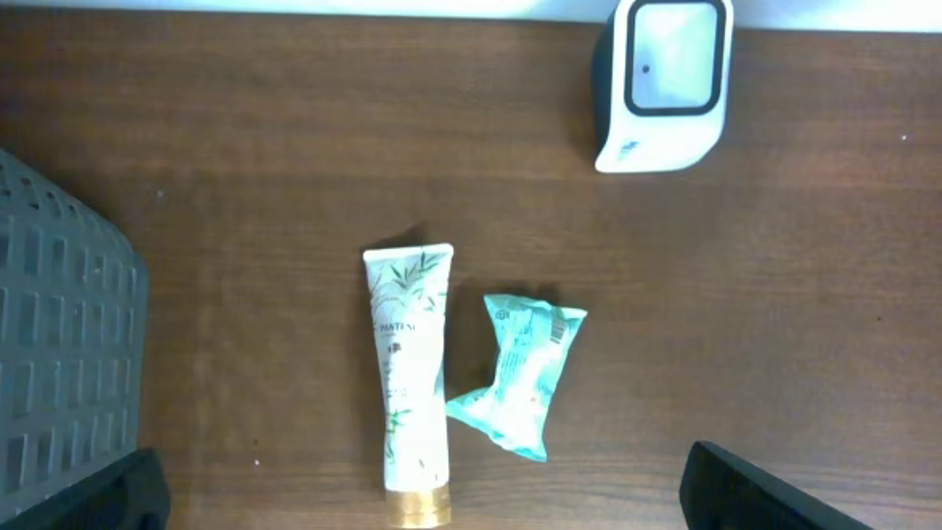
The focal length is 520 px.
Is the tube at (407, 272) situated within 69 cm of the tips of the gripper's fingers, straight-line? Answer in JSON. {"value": true}
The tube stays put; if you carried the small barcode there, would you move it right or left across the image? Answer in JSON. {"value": "left"}
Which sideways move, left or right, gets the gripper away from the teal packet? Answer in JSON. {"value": "left"}
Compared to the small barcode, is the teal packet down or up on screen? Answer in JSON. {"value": "down"}
